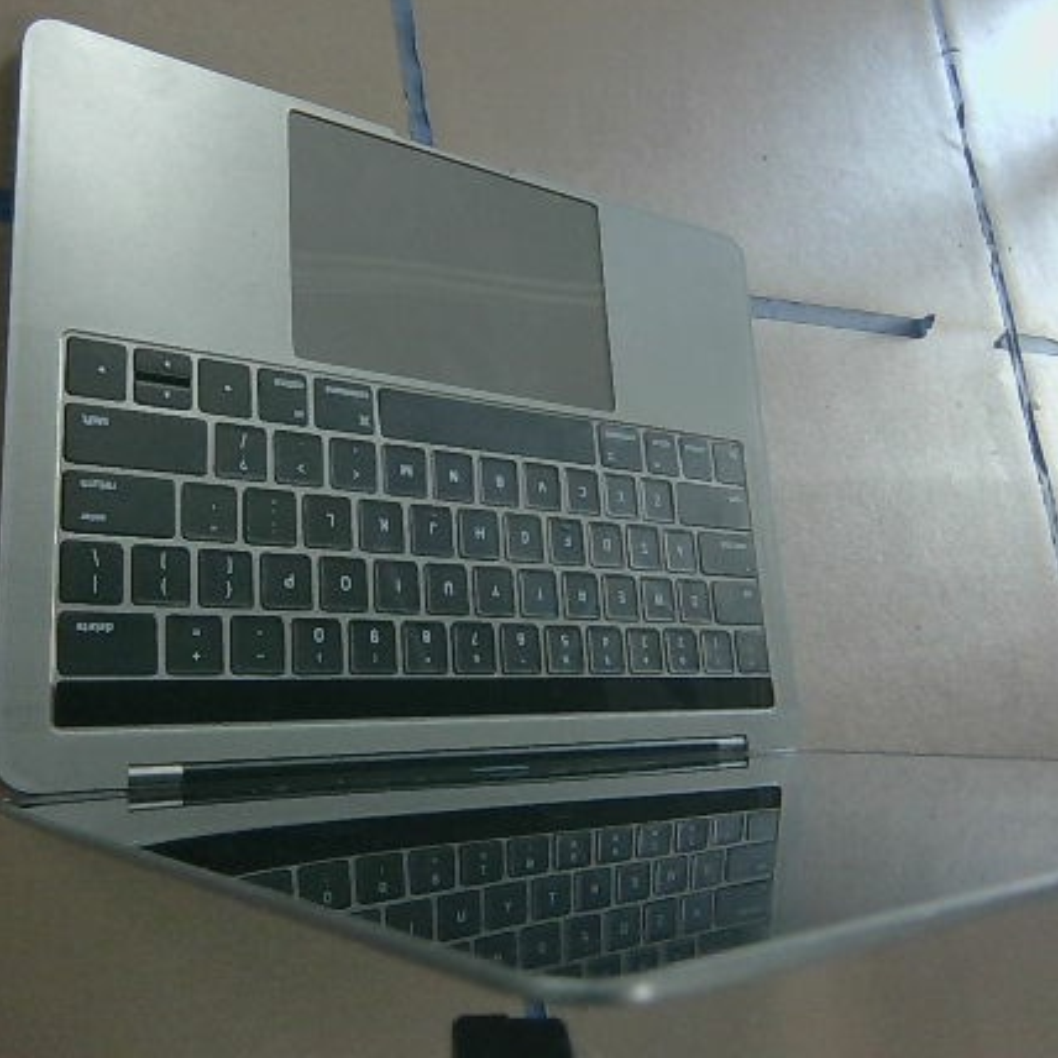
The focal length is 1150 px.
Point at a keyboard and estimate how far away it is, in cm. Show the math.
Location: (295, 545)
Endpoints: (407, 390), (414, 713)
Size in the image = √((414 - 407)² + (713 - 390)²) = 323 px
Real size ≈ 10.4 cm
Distance = focal length × real size / size in the image = 1150 × 10.4 / 323 = 37.0 cm
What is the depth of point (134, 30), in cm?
35.8
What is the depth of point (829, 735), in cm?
47.5
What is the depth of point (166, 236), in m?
0.34
